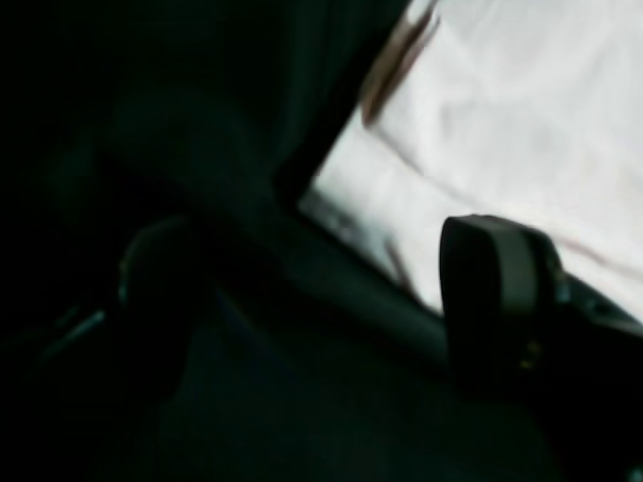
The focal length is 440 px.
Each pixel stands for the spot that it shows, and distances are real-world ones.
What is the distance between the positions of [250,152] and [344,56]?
0.216 feet

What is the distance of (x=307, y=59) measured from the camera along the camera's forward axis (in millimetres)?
193

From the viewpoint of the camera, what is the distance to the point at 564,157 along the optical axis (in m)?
0.22

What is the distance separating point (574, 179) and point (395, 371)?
0.14 meters

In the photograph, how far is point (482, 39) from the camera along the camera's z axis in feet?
0.72

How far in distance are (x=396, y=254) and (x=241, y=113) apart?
8.4cm

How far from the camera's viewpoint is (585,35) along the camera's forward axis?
9.41 inches

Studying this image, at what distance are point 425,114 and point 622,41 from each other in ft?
0.45

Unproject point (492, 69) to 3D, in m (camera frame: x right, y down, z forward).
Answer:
(0.084, -0.083, 0.218)

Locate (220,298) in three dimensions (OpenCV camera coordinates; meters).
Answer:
(-0.039, 0.022, 0.169)

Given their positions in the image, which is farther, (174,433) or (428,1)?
(428,1)

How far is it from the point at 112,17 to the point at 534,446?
0.23m

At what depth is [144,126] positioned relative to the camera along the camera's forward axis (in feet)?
0.55

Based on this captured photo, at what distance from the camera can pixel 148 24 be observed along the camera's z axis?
0.17 meters

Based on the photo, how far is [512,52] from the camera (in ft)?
0.73

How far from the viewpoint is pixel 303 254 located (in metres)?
0.17

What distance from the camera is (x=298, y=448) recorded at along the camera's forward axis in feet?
0.52

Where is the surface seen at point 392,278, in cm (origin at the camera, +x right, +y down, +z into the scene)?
(2.8, 1.5, 17.4)
